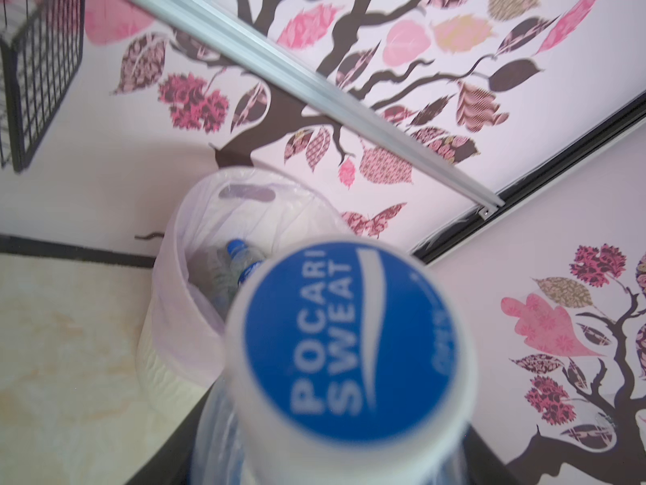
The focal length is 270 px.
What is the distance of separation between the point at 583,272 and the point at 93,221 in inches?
37.66

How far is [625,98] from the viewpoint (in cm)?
53.2

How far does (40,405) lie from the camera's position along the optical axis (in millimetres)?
341

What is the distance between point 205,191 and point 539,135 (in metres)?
0.659

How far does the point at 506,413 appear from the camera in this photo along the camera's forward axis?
2.156 feet

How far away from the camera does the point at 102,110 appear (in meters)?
0.327

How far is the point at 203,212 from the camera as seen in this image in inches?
13.62

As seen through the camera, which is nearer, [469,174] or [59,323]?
[59,323]

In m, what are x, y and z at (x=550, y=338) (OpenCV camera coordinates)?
(0.503, 0.198, 0.613)

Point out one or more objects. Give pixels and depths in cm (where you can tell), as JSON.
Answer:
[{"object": "wall decals", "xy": [196, 100], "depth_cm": 34.9}, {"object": "bottle cap", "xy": [351, 340]}]

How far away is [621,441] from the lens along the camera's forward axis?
51.9 cm

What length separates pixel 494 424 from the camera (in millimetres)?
672

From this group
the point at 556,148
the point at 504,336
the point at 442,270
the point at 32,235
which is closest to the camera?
the point at 32,235

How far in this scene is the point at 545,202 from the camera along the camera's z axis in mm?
654

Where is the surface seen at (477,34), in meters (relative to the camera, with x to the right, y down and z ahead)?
(0.213, -0.268, 0.365)

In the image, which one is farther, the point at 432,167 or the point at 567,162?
the point at 567,162

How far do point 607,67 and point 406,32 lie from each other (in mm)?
402

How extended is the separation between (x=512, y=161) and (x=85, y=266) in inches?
34.13
